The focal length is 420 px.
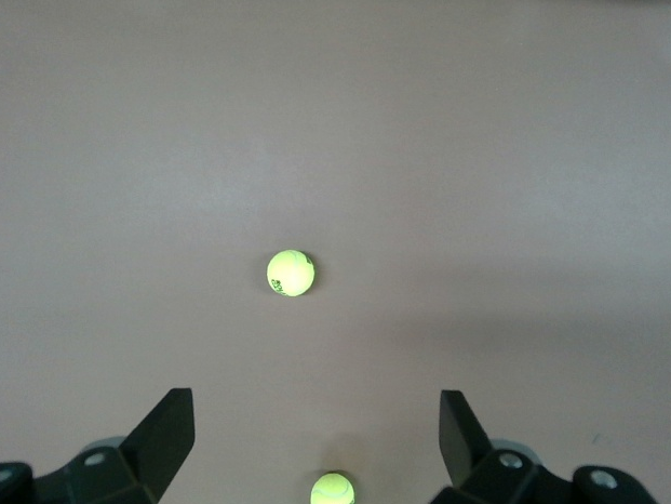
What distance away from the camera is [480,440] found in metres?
0.113

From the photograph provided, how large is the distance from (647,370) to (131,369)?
81.8cm

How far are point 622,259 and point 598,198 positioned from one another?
10.1cm

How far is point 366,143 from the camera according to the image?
0.634 metres

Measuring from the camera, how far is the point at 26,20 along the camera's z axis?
2.116 ft

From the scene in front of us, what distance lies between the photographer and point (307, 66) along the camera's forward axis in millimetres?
630

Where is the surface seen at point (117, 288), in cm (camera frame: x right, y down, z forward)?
(-34.7, 5.8, 66.8)

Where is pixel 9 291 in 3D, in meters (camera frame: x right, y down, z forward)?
(-0.525, 0.063, 0.676)

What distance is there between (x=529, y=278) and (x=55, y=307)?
75.2 centimetres

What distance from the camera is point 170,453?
0.436 ft

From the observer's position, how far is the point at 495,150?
625 mm

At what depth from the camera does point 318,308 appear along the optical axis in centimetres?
65.5

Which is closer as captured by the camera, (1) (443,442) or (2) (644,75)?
(1) (443,442)

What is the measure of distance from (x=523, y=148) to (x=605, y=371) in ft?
1.213

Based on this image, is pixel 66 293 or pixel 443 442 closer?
pixel 443 442

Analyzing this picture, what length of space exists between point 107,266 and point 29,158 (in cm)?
20.6

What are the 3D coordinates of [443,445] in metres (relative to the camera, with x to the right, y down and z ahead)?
(0.041, 0.072, 0.155)

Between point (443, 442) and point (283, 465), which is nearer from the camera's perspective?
point (443, 442)

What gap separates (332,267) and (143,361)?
342mm

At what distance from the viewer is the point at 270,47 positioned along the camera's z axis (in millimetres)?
630

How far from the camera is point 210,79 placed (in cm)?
63.8
